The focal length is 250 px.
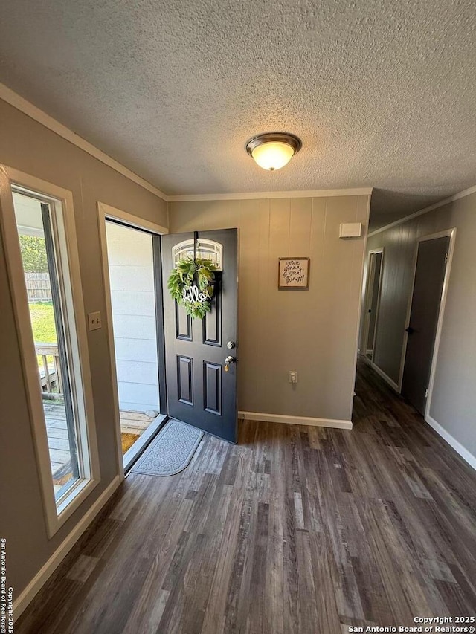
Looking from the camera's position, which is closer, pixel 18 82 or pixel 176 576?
pixel 18 82

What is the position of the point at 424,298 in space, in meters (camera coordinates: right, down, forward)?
(2.19, -0.22, 2.99)

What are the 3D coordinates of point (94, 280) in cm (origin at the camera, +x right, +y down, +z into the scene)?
(-92, -23, 163)

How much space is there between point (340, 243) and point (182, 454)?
8.00 feet

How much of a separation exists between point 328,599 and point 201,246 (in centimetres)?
239

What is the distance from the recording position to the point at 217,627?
45.3 inches

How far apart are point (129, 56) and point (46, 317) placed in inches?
50.3

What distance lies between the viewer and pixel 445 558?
1.44 meters

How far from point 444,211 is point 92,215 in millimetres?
3321

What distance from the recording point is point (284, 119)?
50.5 inches

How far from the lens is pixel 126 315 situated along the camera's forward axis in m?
2.93

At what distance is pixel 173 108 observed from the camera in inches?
47.0

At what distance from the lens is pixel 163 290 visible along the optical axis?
255 centimetres

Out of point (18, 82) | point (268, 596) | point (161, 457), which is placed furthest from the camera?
point (161, 457)

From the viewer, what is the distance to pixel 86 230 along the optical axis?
1.54 metres

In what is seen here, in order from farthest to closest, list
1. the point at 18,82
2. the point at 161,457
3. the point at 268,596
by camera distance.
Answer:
the point at 161,457, the point at 268,596, the point at 18,82

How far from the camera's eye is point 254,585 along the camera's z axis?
4.30 feet

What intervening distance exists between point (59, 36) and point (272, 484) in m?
2.62

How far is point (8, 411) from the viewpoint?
112 cm

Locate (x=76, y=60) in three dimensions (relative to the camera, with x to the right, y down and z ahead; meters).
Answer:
(-0.59, -0.94, 0.93)

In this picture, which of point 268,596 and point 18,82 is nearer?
point 18,82

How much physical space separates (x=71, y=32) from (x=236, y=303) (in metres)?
1.68

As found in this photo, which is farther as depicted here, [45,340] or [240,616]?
[45,340]
